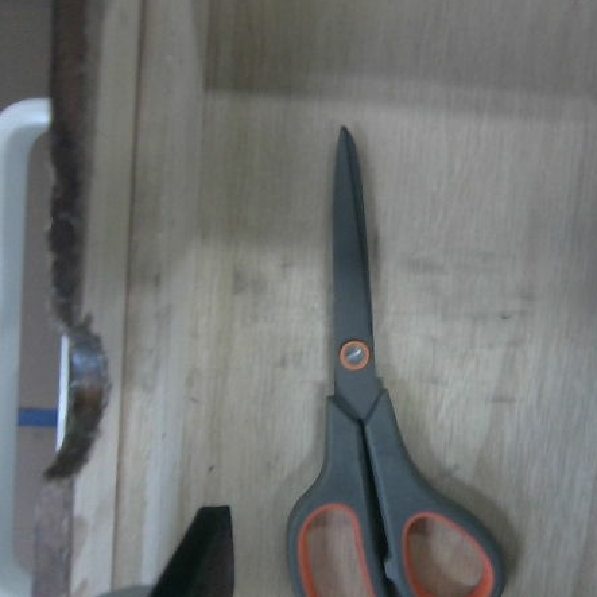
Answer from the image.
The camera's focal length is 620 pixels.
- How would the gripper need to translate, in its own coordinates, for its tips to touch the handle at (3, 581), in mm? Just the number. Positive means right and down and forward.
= (-132, +41, +39)
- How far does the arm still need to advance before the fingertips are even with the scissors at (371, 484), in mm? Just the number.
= 68
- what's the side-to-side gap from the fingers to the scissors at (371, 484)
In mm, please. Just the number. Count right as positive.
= -12
